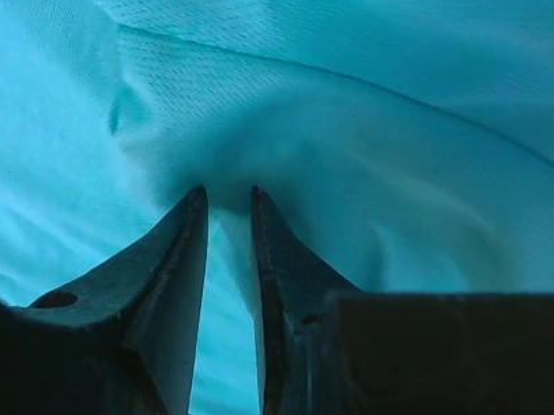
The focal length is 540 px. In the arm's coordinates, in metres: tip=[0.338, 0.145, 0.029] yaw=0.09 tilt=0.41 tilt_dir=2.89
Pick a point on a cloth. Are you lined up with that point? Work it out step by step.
Cloth: at (394, 19)
Spot straight below the gripper: (240, 178)
Offset right in the image ≈ 0.034 m
Offset up in the image ≈ 0.059 m
Image right, in the arm's axes = (cos(yaw), sin(yaw)) = (cos(0.09), sin(0.09)) = (0.996, 0.090)
Image up, in the arm's axes = (-sin(yaw), cos(yaw)) = (-0.090, 0.996)
Move = offset right × image right + offset up × image up = 0.034 × (0.996, 0.090) + 0.059 × (-0.090, 0.996) = (0.029, 0.062) m
Goal = tip + move = (0.338, 0.145) + (0.029, 0.062) = (0.367, 0.207) m
Length of the move = √(0.029² + 0.062²) = 0.068 m
Lined up (within 0.02 m)? 0.068 ≥ 0.02, so no
